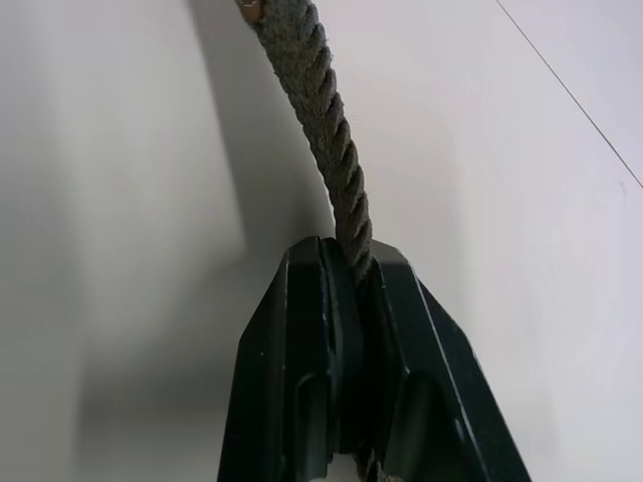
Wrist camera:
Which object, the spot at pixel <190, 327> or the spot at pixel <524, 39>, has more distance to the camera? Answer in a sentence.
The more distant is the spot at pixel <524, 39>.
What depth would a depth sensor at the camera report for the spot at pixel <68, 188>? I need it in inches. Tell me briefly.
About 3.6 in.
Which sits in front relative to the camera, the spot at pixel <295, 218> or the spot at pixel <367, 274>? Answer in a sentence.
The spot at pixel <367, 274> is in front.
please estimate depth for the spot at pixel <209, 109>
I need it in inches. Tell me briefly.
Estimated at 4.1 in.
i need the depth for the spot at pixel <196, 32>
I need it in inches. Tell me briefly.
Maybe 4.4 in.
